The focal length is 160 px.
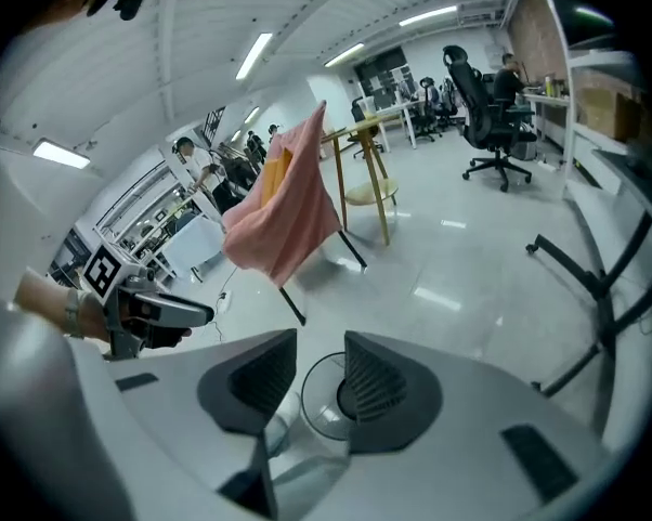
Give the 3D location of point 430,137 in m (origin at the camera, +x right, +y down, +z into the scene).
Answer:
(1.883, -2.186, 2.197)

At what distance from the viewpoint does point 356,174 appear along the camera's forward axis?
2.240m

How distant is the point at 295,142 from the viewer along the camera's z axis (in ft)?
2.216

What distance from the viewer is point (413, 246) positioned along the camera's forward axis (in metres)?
0.920

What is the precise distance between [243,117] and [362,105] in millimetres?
4652

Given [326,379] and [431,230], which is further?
[431,230]

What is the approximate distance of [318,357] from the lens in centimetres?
69.9

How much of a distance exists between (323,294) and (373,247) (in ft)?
1.460

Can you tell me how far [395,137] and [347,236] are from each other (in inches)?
144.30

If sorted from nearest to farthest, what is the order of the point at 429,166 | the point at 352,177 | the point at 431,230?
the point at 431,230
the point at 429,166
the point at 352,177

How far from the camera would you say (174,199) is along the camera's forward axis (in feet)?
8.112

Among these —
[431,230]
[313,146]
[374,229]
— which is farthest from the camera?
[374,229]

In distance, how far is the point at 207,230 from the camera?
173.1cm

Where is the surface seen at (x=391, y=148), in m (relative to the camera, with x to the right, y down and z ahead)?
(1.245, -2.090, 2.589)

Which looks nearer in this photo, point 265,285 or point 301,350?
point 301,350

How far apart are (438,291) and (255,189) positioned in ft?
3.862

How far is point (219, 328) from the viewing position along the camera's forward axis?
110.4 centimetres

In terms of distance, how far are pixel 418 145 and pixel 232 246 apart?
3235 millimetres

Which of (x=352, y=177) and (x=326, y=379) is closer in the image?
(x=326, y=379)

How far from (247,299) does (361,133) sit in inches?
53.93

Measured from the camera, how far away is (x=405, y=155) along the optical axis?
2.095 meters

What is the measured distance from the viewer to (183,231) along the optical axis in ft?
5.102

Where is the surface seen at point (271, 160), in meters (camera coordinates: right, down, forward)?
(-0.328, -0.599, 0.859)
